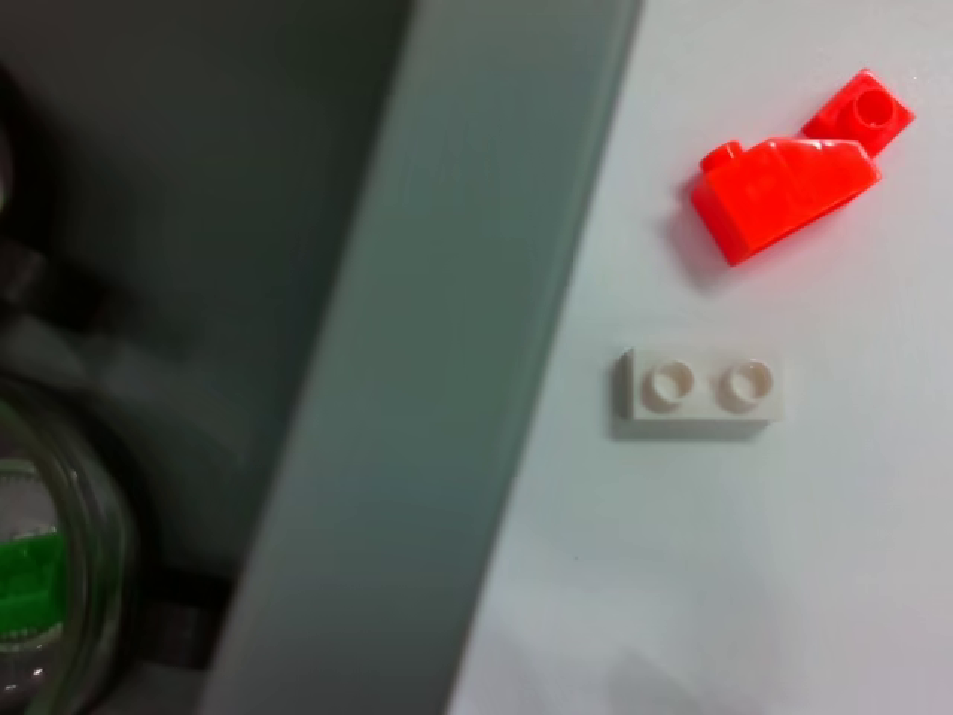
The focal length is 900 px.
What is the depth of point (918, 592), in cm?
19.4
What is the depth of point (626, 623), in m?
0.195
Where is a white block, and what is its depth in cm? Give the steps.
Location: (693, 383)
Opposite edges: (626, 385), (782, 385)
Size in pixels = 782 - 626 = 156 px
True size ≈ 3.2 cm
Depth = focal length · true size / size in pixels = 900 · 3.2 / 156 = 18.5 cm
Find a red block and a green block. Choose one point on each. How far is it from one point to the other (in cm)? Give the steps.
Red block: at (755, 194), depth ≈ 19.1 cm
Green block: at (32, 562), depth ≈ 17.9 cm
Gap across the image ≈ 16.3 cm
Depth gap = 19.1 - 17.9 = 1.2 cm
Straight-line distance = √(gap across the image² + depth gap²) = √(16.3² + 1.2²) = 16.3 cm
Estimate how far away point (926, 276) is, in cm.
20.2
